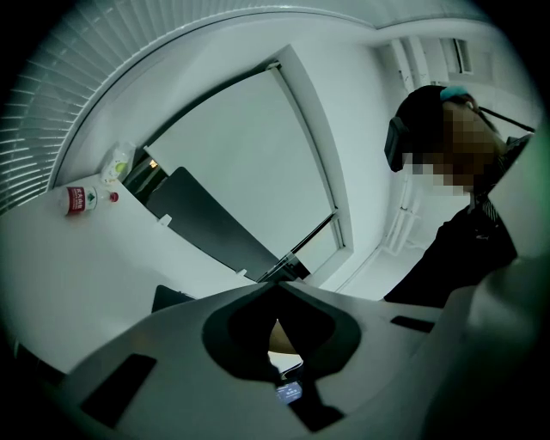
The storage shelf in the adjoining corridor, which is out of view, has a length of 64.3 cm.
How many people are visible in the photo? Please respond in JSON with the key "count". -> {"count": 1}
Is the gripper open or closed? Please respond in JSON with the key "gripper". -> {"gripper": "closed"}
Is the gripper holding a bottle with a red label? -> No, the gripper is not holding such a bottle.
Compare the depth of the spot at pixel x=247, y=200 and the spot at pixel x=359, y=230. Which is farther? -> spot at pixel x=359, y=230
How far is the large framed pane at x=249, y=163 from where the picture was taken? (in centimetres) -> 69.3
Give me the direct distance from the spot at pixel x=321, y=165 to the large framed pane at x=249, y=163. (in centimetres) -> 57.3
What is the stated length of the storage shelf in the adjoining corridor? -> 64.3 cm
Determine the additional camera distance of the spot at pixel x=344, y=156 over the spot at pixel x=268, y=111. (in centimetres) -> 20.0
